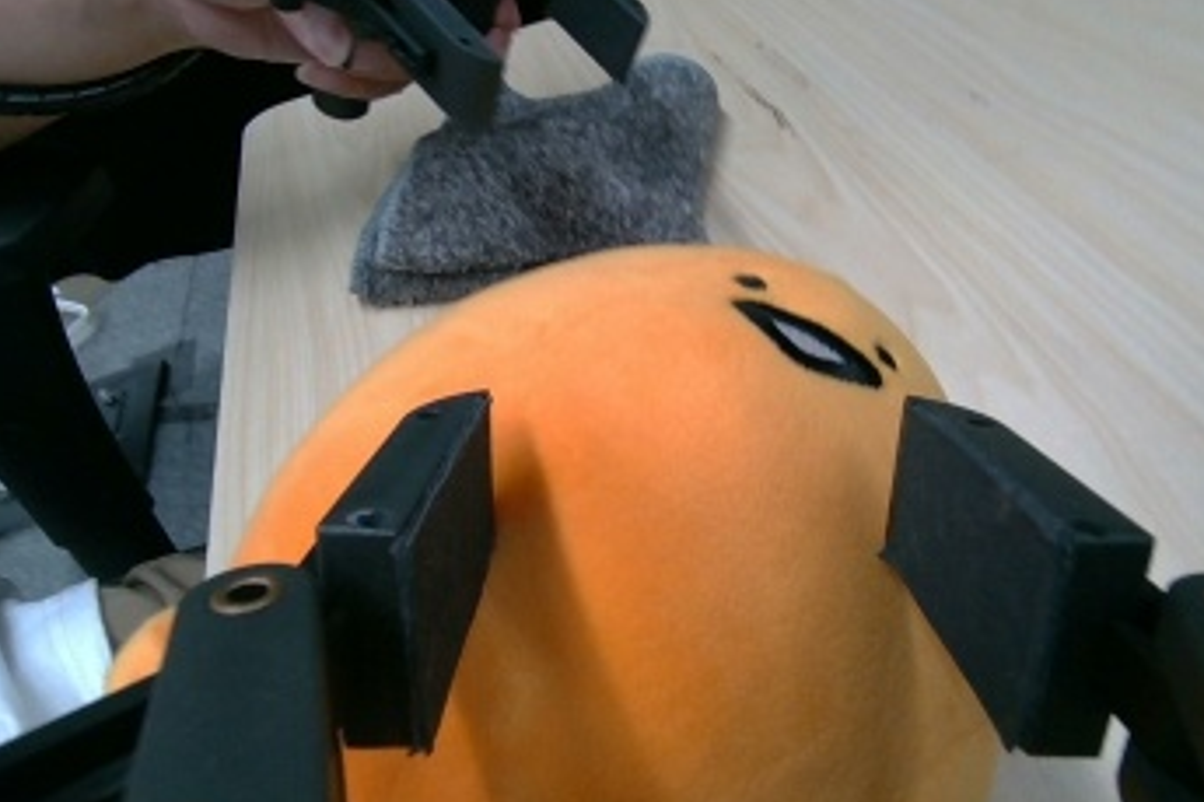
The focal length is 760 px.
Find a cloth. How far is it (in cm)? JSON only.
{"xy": [565, 183], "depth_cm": 28.1}
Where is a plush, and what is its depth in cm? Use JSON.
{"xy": [708, 667], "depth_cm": 9.2}
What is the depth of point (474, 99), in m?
0.210
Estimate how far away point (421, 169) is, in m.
0.311
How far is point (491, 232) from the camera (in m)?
0.285
